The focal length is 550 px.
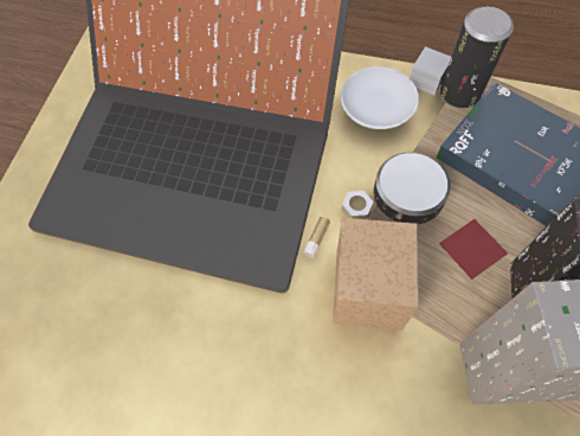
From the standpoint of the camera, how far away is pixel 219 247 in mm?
652

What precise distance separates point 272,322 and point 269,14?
0.362 metres

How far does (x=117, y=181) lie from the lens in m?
0.691

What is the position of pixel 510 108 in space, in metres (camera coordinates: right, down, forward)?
(0.274, -0.137, 0.704)

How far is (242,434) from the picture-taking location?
579mm

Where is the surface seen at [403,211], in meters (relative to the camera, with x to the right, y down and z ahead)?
(0.129, -0.008, 0.645)

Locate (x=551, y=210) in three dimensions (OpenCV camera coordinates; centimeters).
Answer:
(29.2, -1.0, 64.6)

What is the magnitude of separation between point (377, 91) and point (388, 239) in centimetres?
27.1

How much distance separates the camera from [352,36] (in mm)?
1773

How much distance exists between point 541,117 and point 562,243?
0.796 feet

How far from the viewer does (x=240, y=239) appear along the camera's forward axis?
65.5cm

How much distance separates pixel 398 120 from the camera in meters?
0.725

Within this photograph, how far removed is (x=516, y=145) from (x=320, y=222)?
254 mm

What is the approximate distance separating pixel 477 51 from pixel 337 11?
0.546 feet

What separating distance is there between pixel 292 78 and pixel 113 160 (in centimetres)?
25.8

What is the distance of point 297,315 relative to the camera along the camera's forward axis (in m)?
0.629

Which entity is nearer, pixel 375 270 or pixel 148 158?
pixel 375 270

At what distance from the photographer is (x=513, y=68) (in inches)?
67.09

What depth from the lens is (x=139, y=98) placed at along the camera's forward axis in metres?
0.745
